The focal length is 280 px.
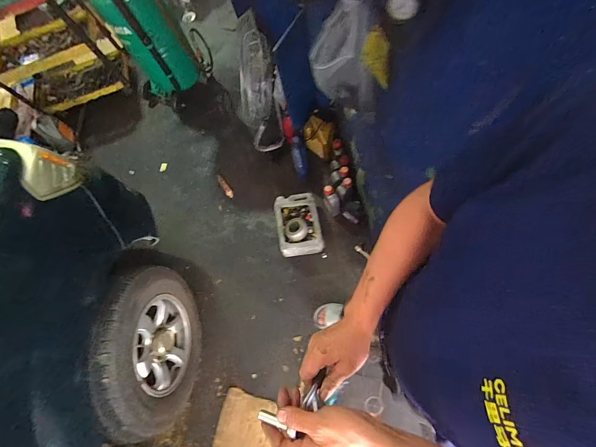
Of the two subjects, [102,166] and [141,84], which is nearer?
[102,166]

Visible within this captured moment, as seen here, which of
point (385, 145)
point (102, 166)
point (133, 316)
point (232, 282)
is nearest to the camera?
point (385, 145)

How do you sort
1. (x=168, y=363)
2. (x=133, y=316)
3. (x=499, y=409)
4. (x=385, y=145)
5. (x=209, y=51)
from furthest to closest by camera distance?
(x=209, y=51) → (x=168, y=363) → (x=133, y=316) → (x=385, y=145) → (x=499, y=409)

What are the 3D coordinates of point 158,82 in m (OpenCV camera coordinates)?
(-1.062, -1.074, 2.095)

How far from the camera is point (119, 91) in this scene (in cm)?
229.4

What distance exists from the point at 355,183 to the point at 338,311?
684 mm

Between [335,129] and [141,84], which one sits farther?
[141,84]

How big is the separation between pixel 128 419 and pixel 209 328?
625 millimetres

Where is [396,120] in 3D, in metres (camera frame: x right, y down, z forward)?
(0.289, -0.304, 0.814)

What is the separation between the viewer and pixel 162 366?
1.220 metres

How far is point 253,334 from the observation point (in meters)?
1.533

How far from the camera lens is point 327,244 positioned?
1.612m

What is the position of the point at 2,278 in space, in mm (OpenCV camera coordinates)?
(-1057, 198, 987)

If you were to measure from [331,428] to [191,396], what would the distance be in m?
1.467

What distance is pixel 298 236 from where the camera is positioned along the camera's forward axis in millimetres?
1542

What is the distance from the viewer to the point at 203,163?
204.1 cm

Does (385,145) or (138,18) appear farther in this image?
(138,18)

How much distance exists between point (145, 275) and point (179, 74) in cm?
156.2

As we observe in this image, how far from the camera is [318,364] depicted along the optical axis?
1.419ft

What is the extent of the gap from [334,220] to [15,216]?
1.401 metres

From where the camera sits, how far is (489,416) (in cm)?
25.2

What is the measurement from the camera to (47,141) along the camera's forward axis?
205.4cm

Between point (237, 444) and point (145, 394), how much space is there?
24.55 inches
